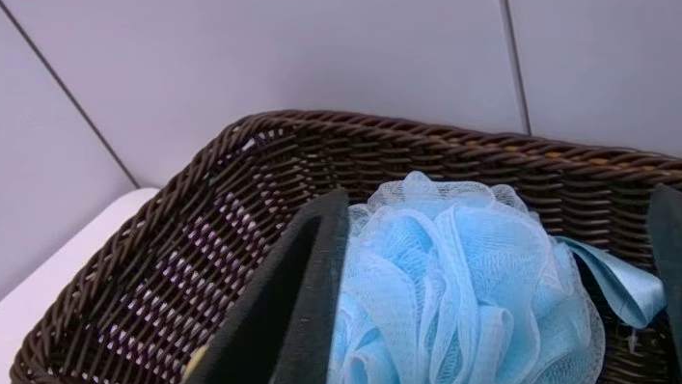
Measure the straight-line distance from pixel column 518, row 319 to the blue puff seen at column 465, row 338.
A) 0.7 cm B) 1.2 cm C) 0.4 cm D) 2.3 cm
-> D
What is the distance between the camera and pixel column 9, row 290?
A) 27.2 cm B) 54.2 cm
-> B
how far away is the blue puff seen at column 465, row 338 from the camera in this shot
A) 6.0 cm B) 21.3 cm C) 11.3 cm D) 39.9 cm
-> B
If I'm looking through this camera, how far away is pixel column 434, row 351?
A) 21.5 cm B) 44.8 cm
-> A
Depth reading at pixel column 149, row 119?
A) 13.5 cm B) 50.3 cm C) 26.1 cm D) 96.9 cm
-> B
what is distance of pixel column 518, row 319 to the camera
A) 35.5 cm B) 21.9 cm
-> B
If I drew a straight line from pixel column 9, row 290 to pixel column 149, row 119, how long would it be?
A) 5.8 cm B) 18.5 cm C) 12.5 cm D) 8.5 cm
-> B
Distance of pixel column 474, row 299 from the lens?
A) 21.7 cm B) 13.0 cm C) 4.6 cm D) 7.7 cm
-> A
